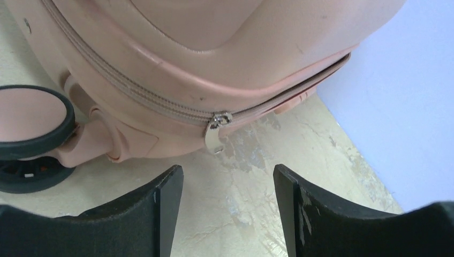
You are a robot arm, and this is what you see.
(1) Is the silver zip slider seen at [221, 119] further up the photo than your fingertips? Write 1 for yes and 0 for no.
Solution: 1.
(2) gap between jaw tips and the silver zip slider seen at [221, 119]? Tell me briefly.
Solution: Right now, the silver zip slider seen at [221, 119] is 0.03 m from the gripper tips.
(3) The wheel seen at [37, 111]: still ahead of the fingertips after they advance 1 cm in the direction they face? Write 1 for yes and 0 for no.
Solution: 1
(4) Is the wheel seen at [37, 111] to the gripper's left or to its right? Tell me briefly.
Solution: In this image, the wheel seen at [37, 111] sits on the gripper's left.
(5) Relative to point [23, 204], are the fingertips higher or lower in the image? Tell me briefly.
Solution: In the image, the fingertips appear higher than point [23, 204].
